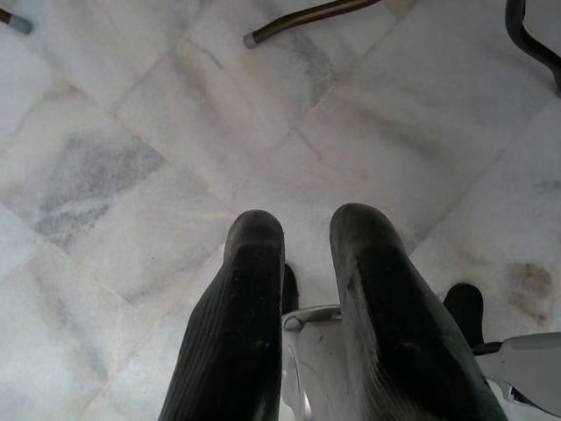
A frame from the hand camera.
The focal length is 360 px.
Compute the depth of the pale marble floor tiles located at (105, 159) in camera coordinates.
about 642 mm
How far into the scene is the point at (17, 357), counting from the camera?
about 615 mm
How far into the scene is the point at (113, 143), counting from the camera?
about 644 mm
Quick check: how far is the pale marble floor tiles located at (105, 159) from the point at (67, 76)?
about 169 mm
Can you tell me whether the point at (67, 76) or the point at (270, 218) is closer to the camera?
the point at (270, 218)
What is the depth value of the point at (123, 140)?
about 644 mm
Please tell me the depth of the point at (521, 249) as seen from the camera.
about 646 mm
